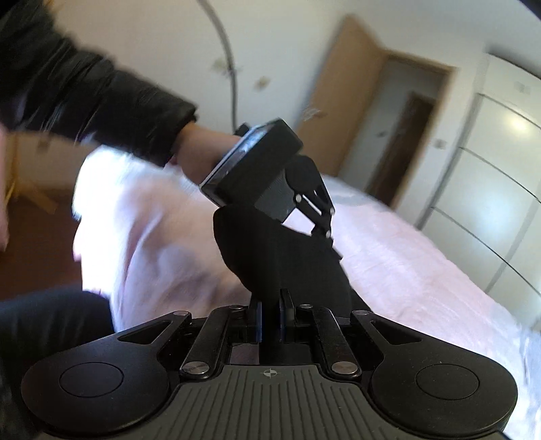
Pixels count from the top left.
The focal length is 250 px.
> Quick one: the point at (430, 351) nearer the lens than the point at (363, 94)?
Yes.
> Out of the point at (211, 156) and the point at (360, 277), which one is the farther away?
The point at (360, 277).
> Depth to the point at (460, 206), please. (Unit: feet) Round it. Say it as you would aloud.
Six feet.
